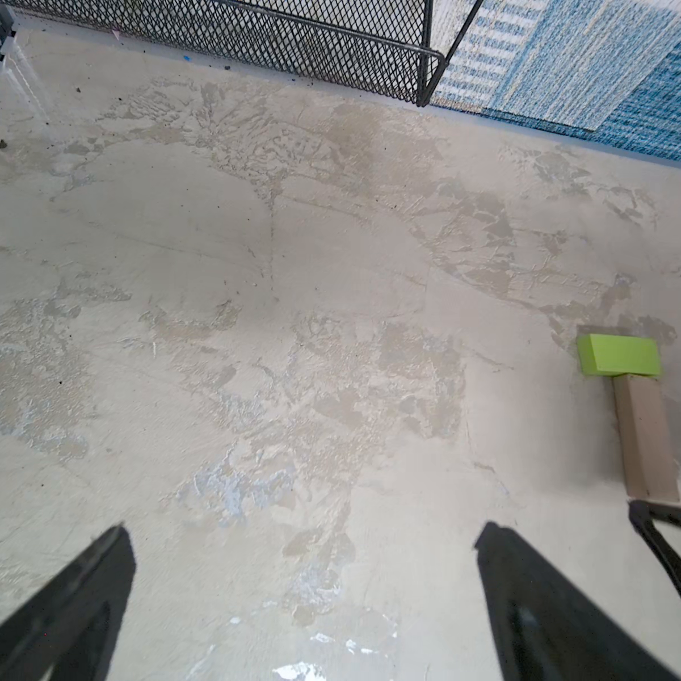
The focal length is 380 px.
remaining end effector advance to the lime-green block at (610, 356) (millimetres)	209
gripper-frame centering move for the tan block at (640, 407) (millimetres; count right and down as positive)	(+257, +100)
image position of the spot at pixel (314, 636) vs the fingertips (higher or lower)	lower
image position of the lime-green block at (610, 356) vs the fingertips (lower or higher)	higher
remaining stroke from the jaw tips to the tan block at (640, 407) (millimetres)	185
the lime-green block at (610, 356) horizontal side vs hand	right
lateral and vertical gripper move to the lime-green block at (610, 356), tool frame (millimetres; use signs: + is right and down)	(+238, +69)
